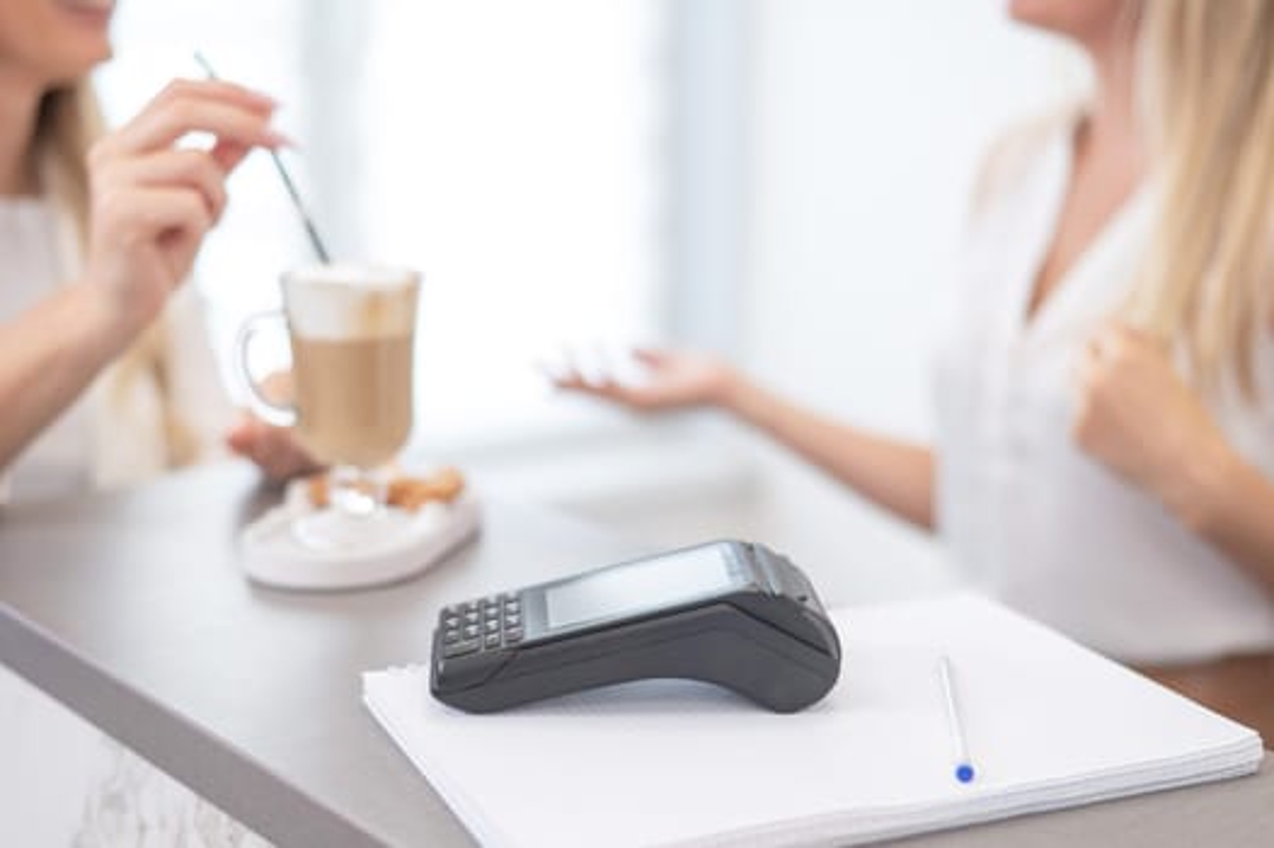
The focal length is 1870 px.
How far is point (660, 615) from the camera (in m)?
0.919
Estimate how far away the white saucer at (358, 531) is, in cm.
123.3
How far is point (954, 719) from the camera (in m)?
0.891
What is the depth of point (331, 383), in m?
1.271
